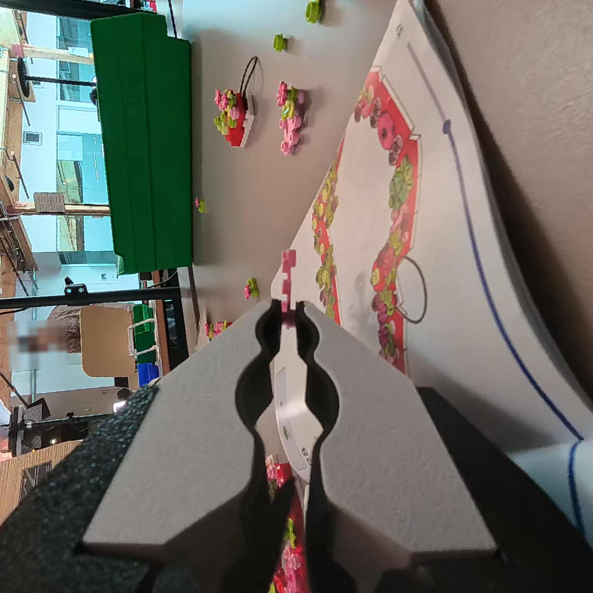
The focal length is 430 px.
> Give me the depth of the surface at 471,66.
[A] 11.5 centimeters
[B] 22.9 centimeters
A
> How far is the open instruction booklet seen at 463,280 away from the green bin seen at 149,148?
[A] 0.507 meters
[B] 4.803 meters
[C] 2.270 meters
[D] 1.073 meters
A
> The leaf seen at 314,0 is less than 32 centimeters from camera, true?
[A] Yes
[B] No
A
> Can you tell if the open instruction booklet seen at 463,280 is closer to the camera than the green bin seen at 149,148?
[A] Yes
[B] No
A
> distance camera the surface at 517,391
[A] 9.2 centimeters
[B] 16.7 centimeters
A
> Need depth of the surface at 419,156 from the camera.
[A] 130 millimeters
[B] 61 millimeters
A
